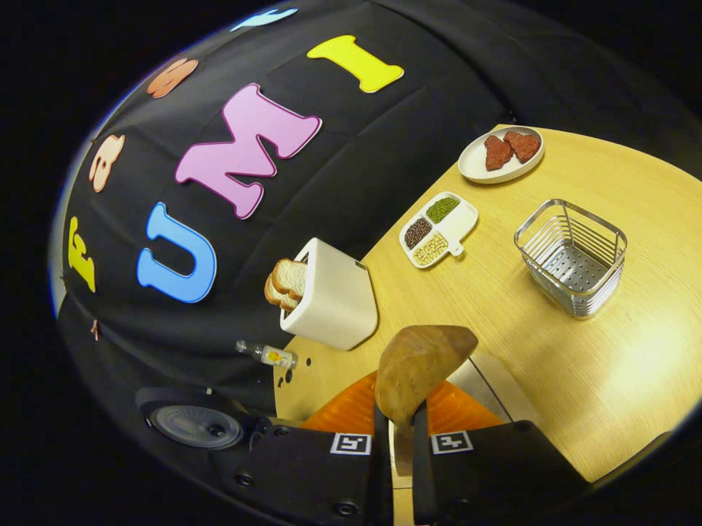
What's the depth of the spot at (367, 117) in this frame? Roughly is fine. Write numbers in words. Twenty-two inches
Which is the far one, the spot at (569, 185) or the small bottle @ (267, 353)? The small bottle @ (267, 353)
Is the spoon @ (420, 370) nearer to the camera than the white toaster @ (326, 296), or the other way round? The spoon
